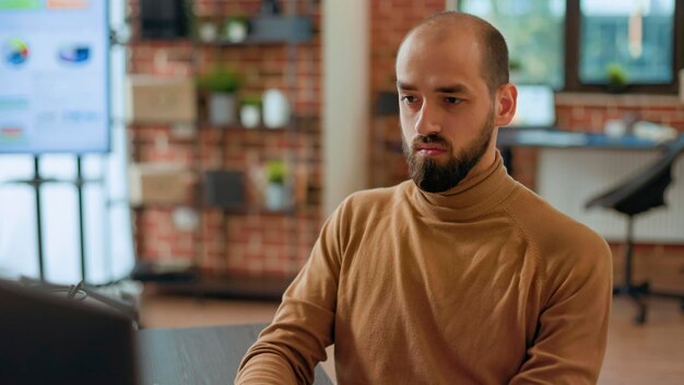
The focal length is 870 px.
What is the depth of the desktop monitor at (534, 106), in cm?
529.3
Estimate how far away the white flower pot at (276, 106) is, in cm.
460.5
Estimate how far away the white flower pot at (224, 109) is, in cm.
466.0
